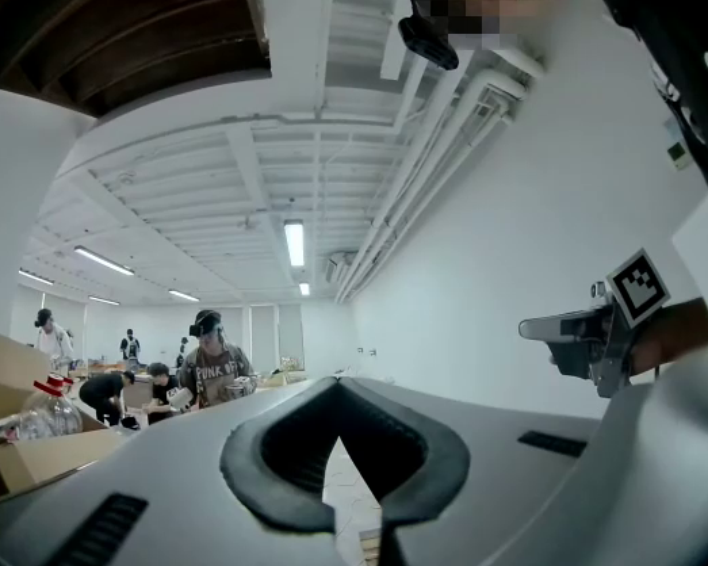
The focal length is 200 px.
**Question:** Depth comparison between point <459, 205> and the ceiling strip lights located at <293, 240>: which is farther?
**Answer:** The ceiling strip lights located at <293, 240> is more distant.

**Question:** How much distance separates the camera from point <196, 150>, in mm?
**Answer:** 1133 millimetres, roughly.

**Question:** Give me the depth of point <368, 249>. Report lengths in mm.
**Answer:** That's 2830 millimetres.

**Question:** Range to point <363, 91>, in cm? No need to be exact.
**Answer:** Close to 85 centimetres.

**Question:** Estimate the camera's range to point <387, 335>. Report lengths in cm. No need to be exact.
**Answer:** Close to 324 centimetres.

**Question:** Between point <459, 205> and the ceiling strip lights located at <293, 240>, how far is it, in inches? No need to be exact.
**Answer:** About 64 inches.

